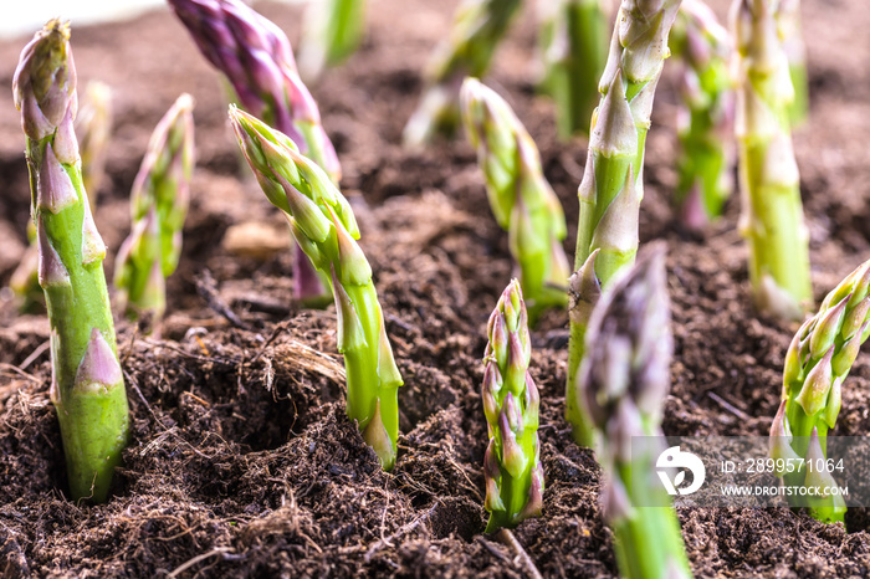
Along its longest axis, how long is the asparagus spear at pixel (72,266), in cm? ~12.5 cm
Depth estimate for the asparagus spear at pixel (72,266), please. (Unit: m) ~0.307 m
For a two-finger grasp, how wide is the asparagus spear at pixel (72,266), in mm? ~17 mm
